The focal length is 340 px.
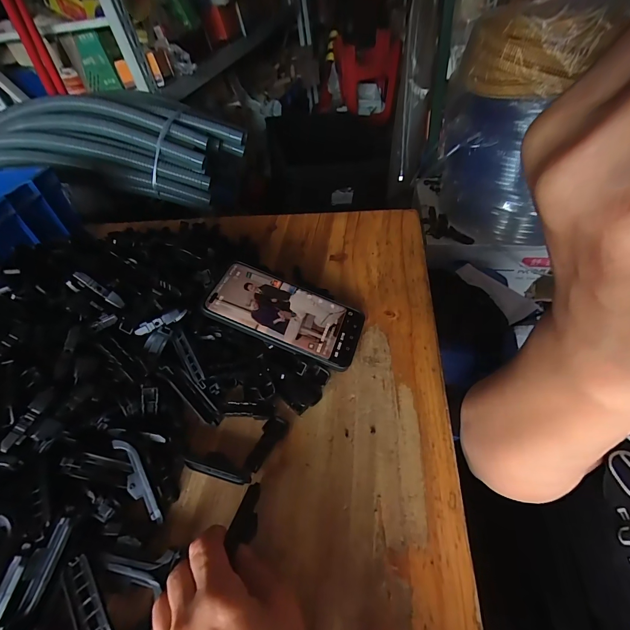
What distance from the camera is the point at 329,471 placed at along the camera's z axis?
0.286m

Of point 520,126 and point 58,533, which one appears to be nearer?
point 58,533

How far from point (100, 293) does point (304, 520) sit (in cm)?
26.7

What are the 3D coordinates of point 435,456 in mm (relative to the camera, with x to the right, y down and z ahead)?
(99, 117, 280)

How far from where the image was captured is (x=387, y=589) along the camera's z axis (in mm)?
227

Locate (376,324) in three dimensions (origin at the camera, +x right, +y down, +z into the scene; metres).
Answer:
(0.069, 0.010, 0.384)

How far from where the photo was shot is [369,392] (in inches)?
12.95

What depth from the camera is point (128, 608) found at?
236mm

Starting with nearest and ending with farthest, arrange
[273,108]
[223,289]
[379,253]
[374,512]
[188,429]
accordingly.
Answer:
[374,512]
[188,429]
[223,289]
[379,253]
[273,108]

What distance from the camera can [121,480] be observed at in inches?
10.87

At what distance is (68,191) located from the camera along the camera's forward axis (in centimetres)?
72.3

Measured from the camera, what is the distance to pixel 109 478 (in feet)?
0.896

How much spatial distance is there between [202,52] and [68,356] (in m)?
1.104

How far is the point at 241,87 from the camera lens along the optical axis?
1318 mm

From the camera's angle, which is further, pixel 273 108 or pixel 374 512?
pixel 273 108

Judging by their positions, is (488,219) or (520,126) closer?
(520,126)

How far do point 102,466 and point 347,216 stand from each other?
453 millimetres

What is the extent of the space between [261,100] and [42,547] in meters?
1.625

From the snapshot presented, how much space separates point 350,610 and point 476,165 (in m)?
0.838

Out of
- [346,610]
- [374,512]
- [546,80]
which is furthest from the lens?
[546,80]

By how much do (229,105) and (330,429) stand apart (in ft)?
4.333

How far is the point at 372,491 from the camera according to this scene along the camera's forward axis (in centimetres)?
27.0

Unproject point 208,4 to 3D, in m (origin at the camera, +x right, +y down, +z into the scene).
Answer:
(-0.314, -0.909, 0.996)
